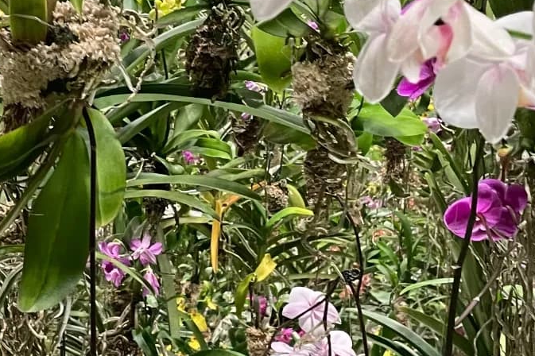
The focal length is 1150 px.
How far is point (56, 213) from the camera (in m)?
0.945
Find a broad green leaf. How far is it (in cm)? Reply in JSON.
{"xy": [59, 229], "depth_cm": 94.2}
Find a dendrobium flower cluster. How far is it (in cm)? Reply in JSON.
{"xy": [505, 44], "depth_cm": 66.9}
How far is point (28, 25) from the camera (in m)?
0.923
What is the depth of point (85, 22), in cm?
93.4
